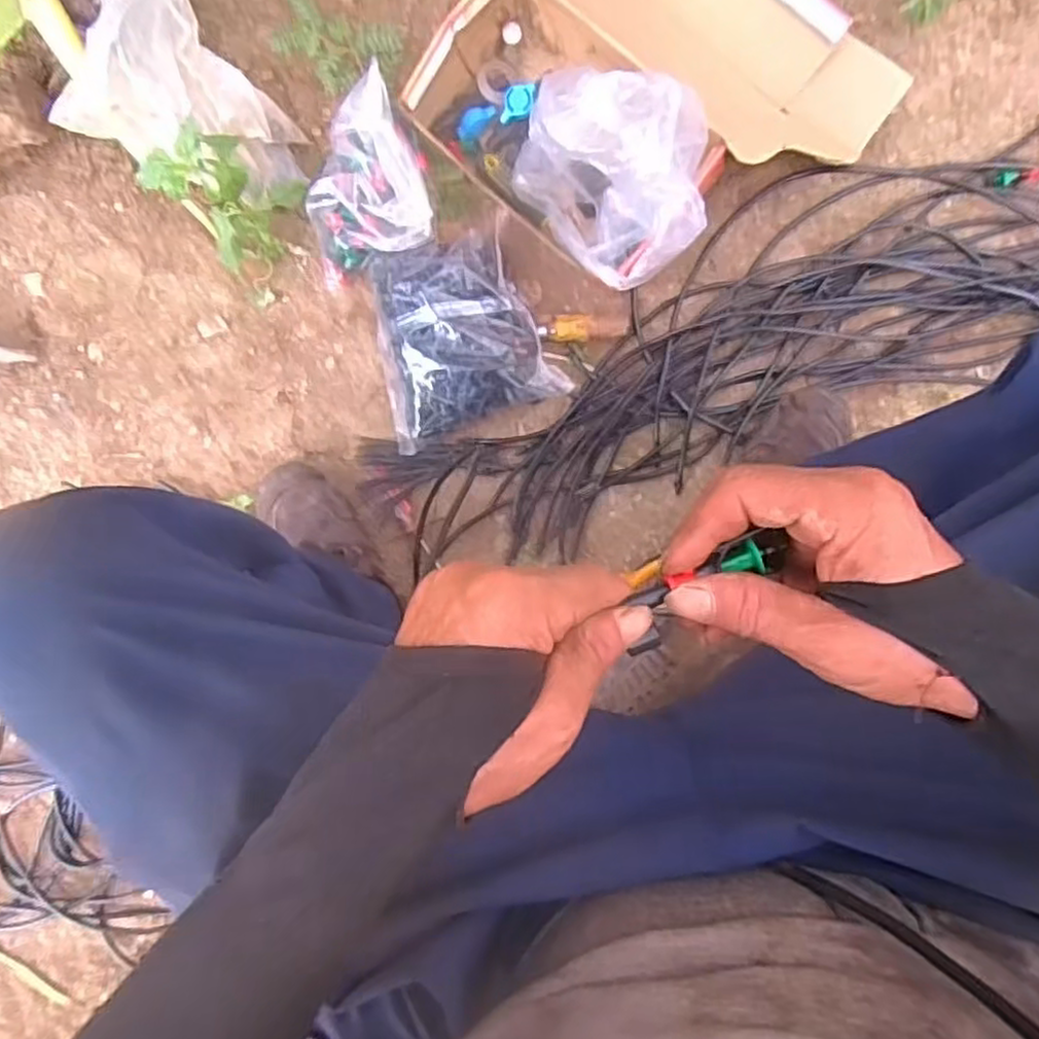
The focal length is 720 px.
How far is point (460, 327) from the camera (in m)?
0.73
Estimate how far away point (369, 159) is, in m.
0.69
